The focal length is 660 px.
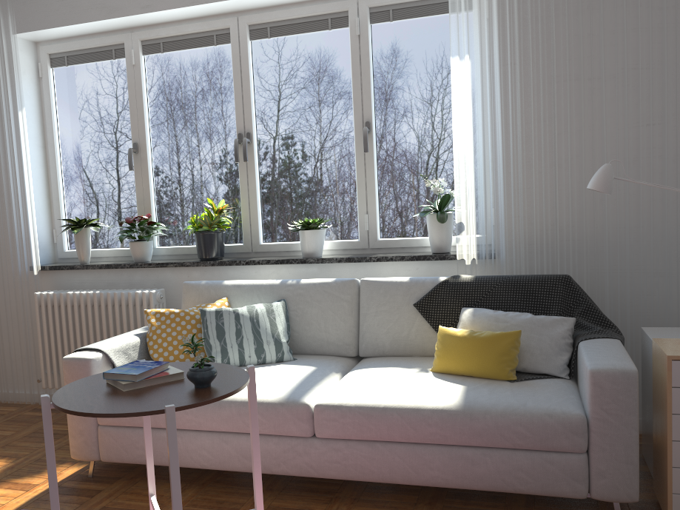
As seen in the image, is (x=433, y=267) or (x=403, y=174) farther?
(x=403, y=174)

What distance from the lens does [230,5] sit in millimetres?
3921

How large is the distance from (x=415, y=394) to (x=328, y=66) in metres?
2.17

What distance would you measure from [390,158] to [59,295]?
223cm

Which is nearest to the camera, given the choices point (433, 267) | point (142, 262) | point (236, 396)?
point (236, 396)

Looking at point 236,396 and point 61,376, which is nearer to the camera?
point 236,396

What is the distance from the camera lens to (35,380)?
437 centimetres

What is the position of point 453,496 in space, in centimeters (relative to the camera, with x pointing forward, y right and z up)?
(271, 47, -100)

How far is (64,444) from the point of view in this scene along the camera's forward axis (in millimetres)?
3556

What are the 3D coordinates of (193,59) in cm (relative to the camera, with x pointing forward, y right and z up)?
(419, -93, 124)

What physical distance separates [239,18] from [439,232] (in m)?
1.81

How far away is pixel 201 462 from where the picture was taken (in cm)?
282

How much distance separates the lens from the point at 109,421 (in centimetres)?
293

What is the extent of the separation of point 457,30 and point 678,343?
1.88 m

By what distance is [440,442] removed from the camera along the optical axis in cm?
252

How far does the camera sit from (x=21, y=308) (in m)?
4.33

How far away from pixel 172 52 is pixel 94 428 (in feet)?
8.02

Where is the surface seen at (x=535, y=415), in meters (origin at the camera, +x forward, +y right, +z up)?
(2.42, 0.72, -0.59)

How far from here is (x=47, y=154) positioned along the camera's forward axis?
4.53 m

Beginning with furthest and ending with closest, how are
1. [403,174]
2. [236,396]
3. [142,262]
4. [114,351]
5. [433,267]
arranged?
[142,262], [403,174], [433,267], [114,351], [236,396]

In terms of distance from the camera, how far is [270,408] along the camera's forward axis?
8.88 ft

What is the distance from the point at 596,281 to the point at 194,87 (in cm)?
267
